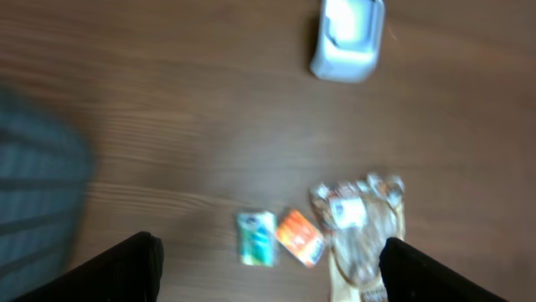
Prompt: how far r the fingers from the orange packet
Response: The Euclidean distance from the gripper fingertips to the orange packet is 326 mm.

